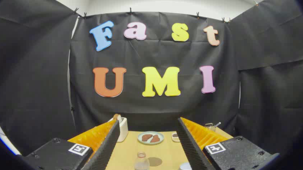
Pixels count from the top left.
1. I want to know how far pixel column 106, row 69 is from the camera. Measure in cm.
around 100.7 cm
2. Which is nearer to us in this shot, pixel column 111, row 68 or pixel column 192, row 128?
pixel column 192, row 128
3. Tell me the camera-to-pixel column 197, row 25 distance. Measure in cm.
around 109.8 cm
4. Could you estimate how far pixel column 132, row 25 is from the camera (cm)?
around 105.1 cm
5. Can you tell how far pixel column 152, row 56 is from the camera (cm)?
around 104.7 cm
